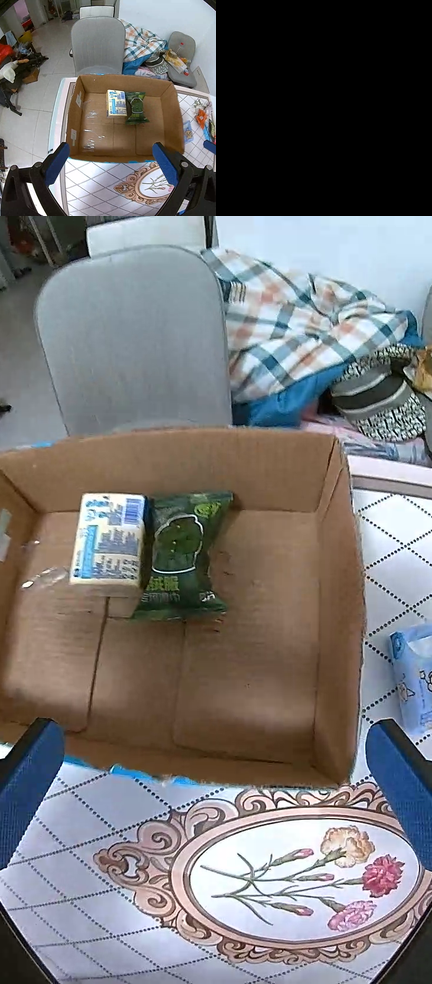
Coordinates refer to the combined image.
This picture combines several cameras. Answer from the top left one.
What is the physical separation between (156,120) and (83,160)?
0.930 ft

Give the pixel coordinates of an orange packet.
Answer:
(201, 119)

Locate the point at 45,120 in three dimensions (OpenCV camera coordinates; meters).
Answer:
(-0.754, 0.141, 1.046)

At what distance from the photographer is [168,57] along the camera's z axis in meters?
0.790

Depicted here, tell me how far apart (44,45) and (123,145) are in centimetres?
248.4

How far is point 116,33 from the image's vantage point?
53.0 cm

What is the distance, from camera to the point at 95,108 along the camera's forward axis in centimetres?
36.0

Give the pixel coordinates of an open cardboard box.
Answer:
[173, 116]

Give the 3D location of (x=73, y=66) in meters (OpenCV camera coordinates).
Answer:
(-0.498, -0.603, 1.336)

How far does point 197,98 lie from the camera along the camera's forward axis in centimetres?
39.5

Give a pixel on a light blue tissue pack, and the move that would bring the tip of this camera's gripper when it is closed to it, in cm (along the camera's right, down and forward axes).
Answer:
(187, 132), offset (31.4, 5.1, 17.7)

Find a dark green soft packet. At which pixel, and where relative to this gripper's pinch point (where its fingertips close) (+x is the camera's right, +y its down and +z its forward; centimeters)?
(136,108), offset (8.6, -4.1, 18.5)

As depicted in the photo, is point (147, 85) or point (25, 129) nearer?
point (147, 85)

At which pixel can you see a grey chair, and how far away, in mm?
(98, 45), 606 mm

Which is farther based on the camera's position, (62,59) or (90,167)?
(62,59)

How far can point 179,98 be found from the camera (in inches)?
15.27

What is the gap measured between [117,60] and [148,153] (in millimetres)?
649

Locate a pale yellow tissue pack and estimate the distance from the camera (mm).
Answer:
(116, 104), 319 mm

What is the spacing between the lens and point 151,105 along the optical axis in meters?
0.366

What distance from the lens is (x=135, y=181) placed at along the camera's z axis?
0.274 meters

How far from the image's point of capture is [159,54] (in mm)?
786

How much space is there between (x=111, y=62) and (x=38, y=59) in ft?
4.303
